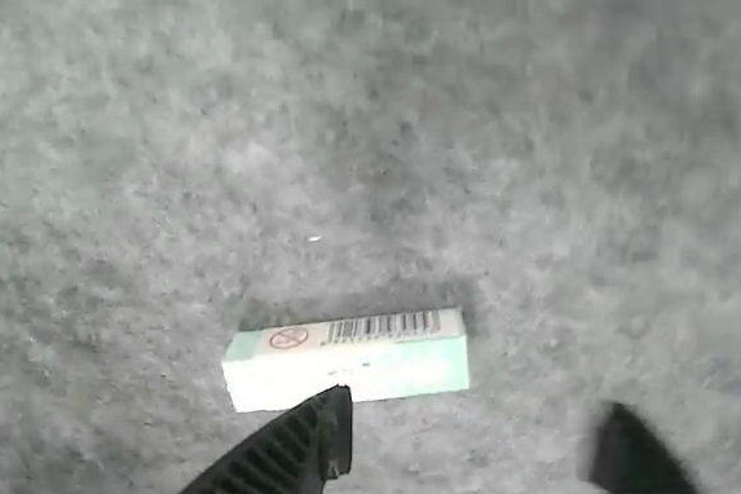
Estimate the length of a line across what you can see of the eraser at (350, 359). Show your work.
Physical size: about 6.0 cm
Edge pixels: (223, 372), (467, 348)
Size in the image = sqrt((467 - 223)^2 + (372 - 348)^2) = 245 px
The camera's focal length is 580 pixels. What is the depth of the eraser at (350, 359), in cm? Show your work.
Distance = focal length * physical size / size in the image = 580 * 6.0 / 245 = 14.2 cm
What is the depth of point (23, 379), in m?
0.159
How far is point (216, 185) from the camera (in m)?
0.139
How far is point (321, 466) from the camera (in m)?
0.111
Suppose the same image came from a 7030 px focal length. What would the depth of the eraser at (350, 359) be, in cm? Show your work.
Distance = focal length * physical size / size in the image = 7030 * 6.0 / 245 = 172.2 cm
